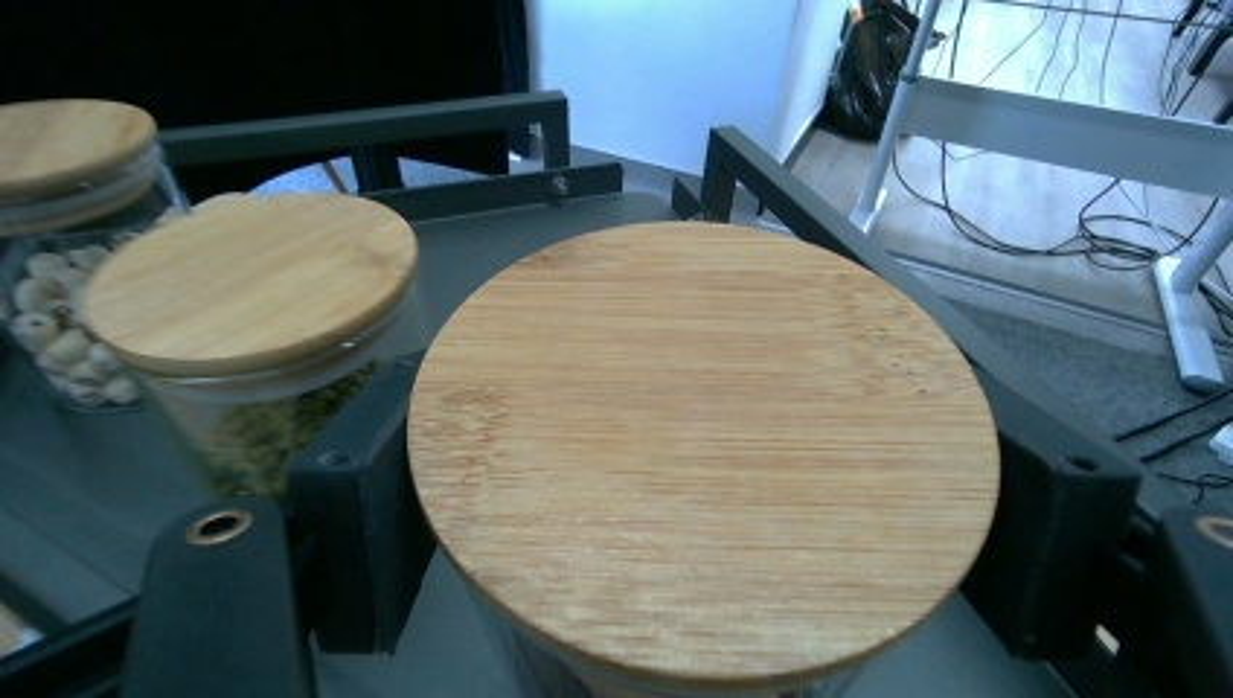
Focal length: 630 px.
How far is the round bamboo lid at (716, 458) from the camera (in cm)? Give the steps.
Actual size ~ 6.3 cm
Endpoints: (411, 458), (998, 458)
Size in pixels = 998 - 411 = 587 px
Depth = focal length * actual size / size in pixels = 630 * 6.3 / 587 = 6.8 cm
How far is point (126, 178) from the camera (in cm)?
18.6
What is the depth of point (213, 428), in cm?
13.0
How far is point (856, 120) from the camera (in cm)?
208.4
